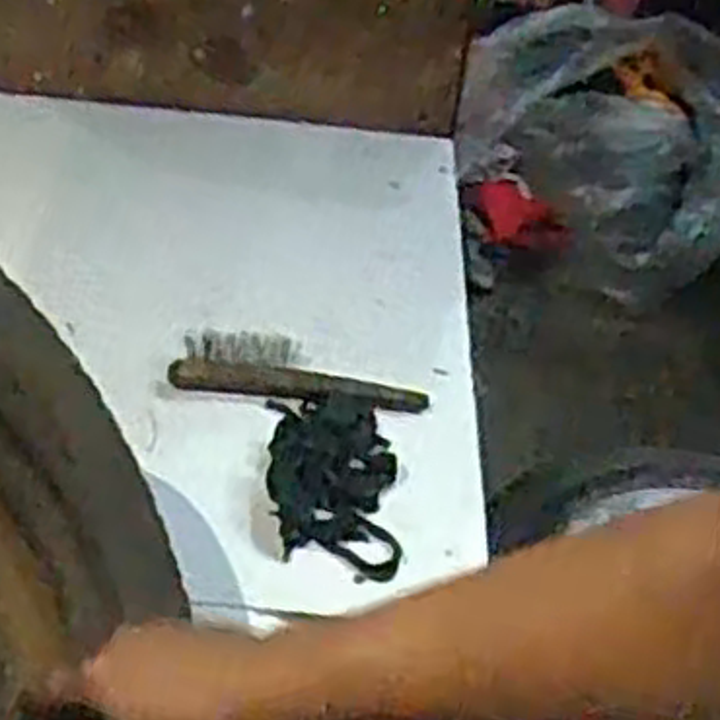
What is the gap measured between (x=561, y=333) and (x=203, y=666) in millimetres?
1600

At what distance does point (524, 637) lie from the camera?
49.4 centimetres

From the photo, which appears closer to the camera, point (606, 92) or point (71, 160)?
point (71, 160)

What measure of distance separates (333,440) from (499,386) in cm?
123.3

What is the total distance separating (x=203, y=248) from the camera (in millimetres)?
1122

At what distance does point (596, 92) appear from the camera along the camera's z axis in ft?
6.620

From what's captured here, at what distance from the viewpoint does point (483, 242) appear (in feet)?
6.552

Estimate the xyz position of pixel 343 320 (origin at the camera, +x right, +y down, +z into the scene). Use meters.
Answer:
(-0.015, -0.036, 1.090)

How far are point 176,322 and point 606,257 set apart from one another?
113.1 centimetres

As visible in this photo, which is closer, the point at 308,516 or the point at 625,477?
the point at 308,516

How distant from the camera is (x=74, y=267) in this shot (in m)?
1.034

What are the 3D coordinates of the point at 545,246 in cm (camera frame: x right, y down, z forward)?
(29.6, -18.3, 200.6)

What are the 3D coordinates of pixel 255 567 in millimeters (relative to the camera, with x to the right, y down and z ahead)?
(-74, 146, 868)

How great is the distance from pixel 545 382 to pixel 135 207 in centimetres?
118.1

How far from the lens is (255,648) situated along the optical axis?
0.552 m

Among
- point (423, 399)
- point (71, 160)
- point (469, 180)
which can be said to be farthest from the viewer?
point (469, 180)

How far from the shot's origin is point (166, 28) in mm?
1255

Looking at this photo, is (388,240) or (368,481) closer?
(368,481)

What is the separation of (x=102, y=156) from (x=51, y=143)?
4.9 cm

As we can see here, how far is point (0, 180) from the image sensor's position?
1.089m

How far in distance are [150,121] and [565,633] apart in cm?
85.8

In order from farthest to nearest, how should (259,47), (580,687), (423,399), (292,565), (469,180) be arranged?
(469,180)
(259,47)
(423,399)
(292,565)
(580,687)

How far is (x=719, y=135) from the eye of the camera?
1.983 metres
